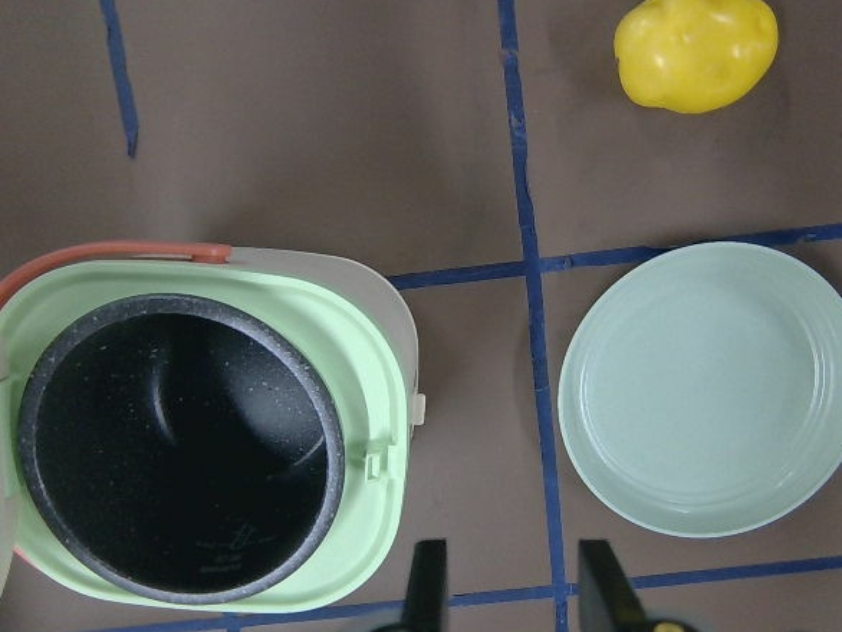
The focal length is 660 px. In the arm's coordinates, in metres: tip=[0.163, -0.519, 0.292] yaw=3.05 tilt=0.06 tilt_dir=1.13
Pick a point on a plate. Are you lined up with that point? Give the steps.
Plate: pixel (713, 385)
Where the gripper would land: (491, 357)
Gap right in the picture ≈ 0.150 m
Gap up in the picture ≈ -0.021 m
Picture right, in the arm's axes = (cos(yaw), sin(yaw)) = (cos(3.05), sin(3.05)) = (-0.996, 0.091)
Picture up, in the arm's axes = (-sin(yaw), cos(yaw)) = (-0.091, -0.996)
Move = gap right × picture right + gap up × picture up = 0.150 × (-0.996, 0.091) + (-0.021) × (-0.091, -0.996) = (-0.147, 0.035) m
Goal = tip + move = (0.163, -0.519) + (-0.147, 0.035) = (0.016, -0.484) m
Distance to move = √((-0.147)² + 0.035²) = 0.151 m
Lined up (within 0.02 m)? 0.151 ≥ 0.02, so no
